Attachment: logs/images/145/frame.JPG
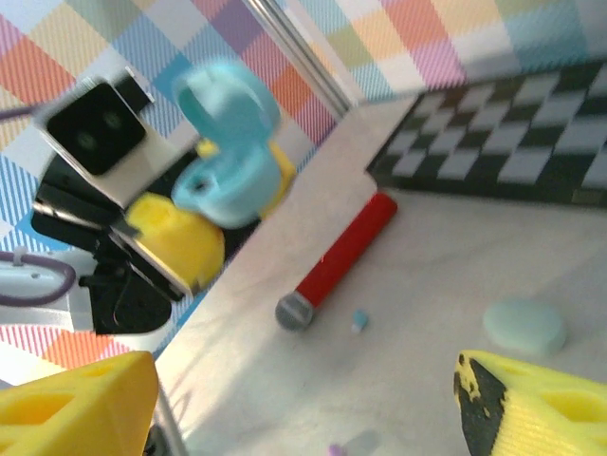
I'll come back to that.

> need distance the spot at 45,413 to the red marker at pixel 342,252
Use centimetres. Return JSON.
{"estimate_cm": 44.9}
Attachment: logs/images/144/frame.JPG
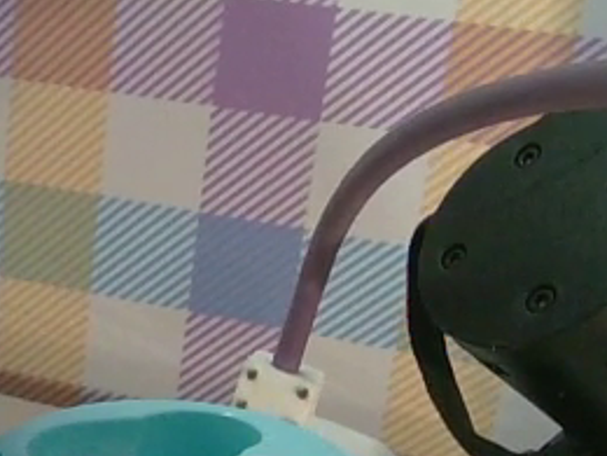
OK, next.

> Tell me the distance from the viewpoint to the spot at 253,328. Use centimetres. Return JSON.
{"estimate_cm": 78.0}
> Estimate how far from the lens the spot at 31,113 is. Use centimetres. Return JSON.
{"estimate_cm": 76.2}
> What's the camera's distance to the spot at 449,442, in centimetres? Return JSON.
{"estimate_cm": 77.9}
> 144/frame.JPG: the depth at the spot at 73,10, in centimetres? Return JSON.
{"estimate_cm": 74.0}
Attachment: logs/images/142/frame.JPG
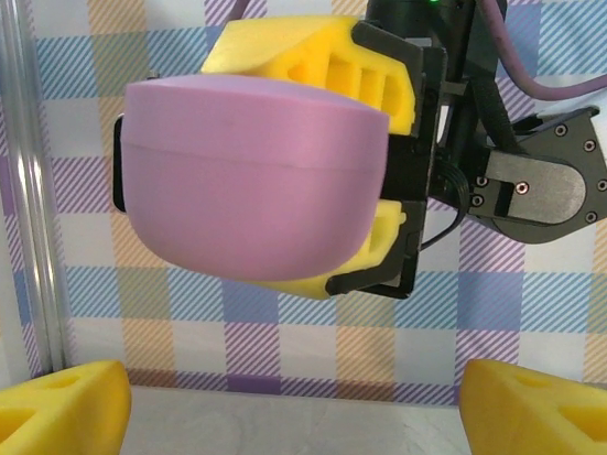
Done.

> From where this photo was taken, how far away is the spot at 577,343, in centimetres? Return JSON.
{"estimate_cm": 62.2}
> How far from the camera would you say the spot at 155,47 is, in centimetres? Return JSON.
{"estimate_cm": 61.1}
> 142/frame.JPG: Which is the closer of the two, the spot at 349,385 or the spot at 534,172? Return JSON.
{"estimate": "spot at 534,172"}
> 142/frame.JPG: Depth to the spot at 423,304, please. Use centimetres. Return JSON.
{"estimate_cm": 63.9}
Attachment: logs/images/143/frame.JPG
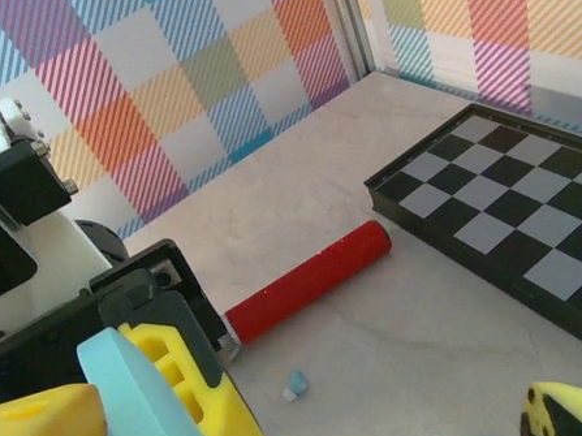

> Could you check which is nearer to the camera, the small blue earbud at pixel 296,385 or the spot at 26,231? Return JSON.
{"estimate": "spot at 26,231"}
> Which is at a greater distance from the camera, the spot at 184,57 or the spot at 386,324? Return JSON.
{"estimate": "spot at 184,57"}
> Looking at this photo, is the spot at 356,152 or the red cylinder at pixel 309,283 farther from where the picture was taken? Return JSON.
{"estimate": "spot at 356,152"}
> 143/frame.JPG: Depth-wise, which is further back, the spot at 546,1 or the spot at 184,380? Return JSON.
{"estimate": "spot at 546,1"}
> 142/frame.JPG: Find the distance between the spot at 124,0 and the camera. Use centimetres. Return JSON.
{"estimate_cm": 60.2}
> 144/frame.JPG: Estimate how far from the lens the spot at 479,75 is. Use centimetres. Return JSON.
{"estimate_cm": 71.7}
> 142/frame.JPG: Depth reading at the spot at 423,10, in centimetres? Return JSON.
{"estimate_cm": 20.9}
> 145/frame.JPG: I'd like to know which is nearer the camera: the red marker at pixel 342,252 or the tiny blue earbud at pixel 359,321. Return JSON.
{"estimate": "tiny blue earbud"}
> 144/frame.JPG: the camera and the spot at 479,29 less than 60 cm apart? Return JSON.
{"estimate": false}
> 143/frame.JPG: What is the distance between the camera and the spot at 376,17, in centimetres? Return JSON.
{"estimate_cm": 81.8}
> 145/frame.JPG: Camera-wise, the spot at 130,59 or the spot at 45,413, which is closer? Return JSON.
{"estimate": "spot at 45,413"}
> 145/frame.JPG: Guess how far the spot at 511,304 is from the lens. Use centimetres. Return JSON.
{"estimate_cm": 31.8}
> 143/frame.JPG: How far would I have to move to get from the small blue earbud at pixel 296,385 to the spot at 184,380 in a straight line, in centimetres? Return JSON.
{"estimate_cm": 33.5}
